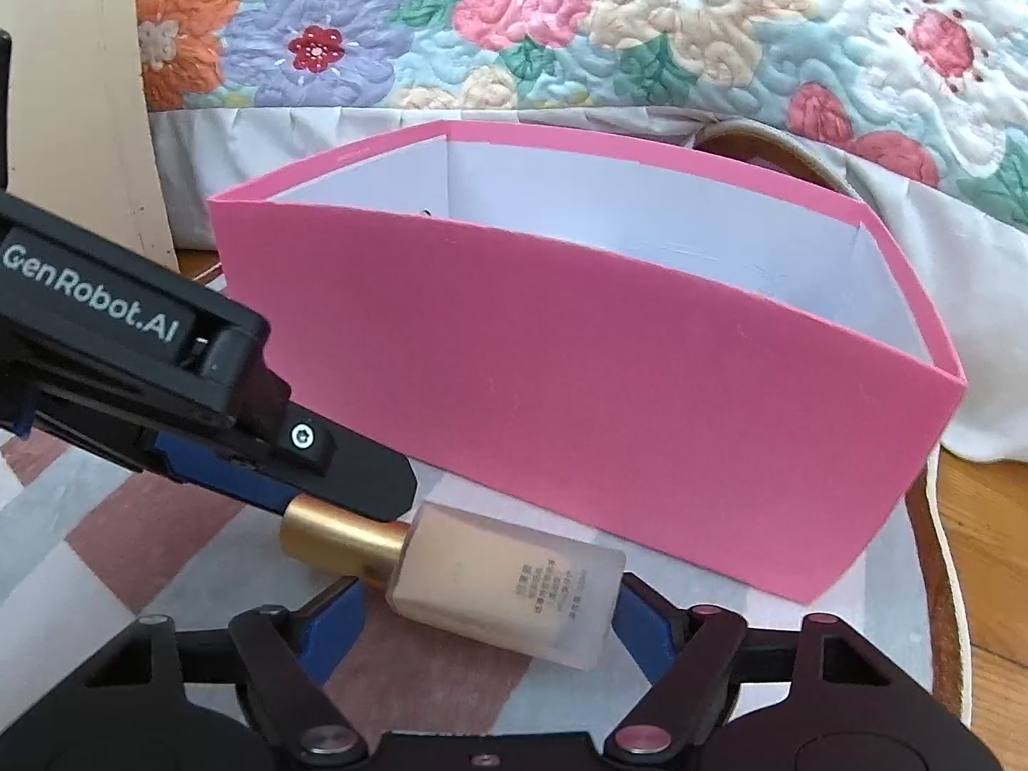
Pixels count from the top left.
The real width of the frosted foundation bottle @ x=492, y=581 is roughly 3.0 centimeters.
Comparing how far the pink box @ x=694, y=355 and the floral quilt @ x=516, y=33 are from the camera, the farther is the floral quilt.
